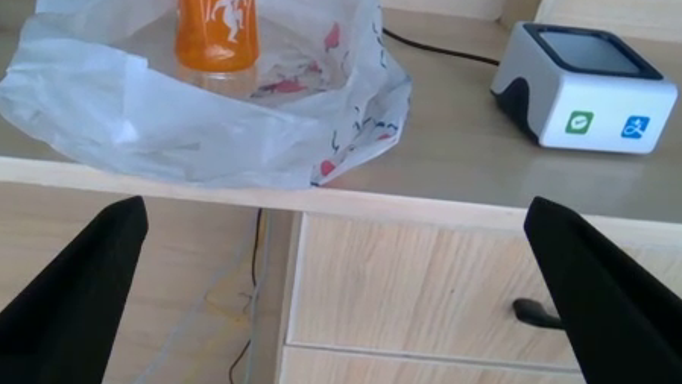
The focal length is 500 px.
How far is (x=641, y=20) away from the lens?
780 millimetres

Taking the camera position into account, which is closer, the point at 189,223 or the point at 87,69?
the point at 87,69

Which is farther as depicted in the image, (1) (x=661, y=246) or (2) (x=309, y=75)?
(2) (x=309, y=75)

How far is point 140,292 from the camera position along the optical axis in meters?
0.94

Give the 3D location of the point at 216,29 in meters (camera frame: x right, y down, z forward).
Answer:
(-0.096, -0.123, 0.381)

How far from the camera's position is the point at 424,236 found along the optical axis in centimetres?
34.2

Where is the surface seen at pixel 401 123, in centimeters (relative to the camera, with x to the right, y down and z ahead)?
(3.4, -3.9, 29.8)

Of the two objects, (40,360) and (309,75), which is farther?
(309,75)

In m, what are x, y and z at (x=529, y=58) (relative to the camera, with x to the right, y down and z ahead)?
(0.149, -0.106, 0.418)

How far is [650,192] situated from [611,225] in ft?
0.17

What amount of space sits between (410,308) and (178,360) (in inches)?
32.59

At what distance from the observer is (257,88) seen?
0.38m

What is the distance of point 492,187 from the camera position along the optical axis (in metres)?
0.34

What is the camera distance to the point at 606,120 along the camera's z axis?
39.1 cm

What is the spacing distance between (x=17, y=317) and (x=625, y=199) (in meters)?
0.37

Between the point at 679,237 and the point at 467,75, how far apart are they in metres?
0.22

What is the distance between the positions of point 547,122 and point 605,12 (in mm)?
493

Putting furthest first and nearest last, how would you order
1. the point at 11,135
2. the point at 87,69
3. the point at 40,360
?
the point at 11,135 → the point at 87,69 → the point at 40,360

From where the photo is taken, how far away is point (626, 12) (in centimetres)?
77.3

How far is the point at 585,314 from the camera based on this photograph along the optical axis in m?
0.10

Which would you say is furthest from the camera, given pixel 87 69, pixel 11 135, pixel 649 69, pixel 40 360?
pixel 649 69

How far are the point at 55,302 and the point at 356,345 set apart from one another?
34.0 cm

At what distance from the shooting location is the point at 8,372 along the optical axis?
67 mm
